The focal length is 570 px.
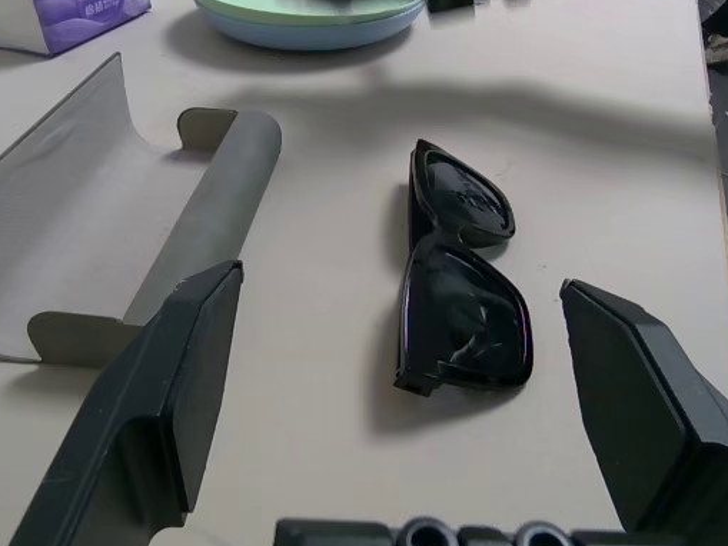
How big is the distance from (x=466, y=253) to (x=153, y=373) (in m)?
0.17

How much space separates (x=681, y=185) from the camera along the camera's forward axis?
31.1cm

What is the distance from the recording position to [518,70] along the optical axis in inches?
16.17

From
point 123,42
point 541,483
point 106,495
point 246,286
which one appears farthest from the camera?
point 123,42

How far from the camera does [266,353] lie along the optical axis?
0.22 m

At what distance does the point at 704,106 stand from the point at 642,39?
11.4cm

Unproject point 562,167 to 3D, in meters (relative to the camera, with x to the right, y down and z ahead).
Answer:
(0.112, -0.060, 0.320)

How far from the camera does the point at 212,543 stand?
168 millimetres

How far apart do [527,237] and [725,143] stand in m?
1.71

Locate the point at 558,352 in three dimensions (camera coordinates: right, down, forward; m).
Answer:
(0.076, 0.031, 0.224)

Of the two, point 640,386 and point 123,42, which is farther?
point 123,42

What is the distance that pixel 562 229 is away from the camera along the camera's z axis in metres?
0.28

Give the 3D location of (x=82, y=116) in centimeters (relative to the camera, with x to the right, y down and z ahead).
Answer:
(-13.3, -7.4, 26.1)

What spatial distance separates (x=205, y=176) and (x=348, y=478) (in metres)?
0.15

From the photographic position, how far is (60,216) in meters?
0.26

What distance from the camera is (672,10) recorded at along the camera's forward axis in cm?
51.2

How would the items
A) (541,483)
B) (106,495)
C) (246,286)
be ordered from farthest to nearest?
(246,286) > (541,483) > (106,495)

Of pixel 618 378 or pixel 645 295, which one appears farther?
pixel 645 295

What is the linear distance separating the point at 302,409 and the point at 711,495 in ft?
0.46

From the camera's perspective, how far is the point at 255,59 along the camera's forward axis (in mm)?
414

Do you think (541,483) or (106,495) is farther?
(541,483)

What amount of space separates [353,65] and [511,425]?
0.984 ft

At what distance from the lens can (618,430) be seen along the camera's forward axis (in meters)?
0.10
